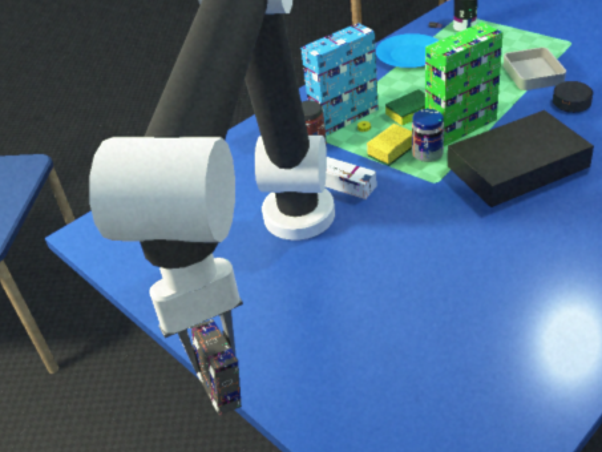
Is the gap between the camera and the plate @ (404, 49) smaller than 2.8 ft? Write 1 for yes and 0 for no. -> 0
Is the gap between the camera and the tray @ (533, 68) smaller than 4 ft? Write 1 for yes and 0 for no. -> 0
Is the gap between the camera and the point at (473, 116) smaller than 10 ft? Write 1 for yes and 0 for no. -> 1
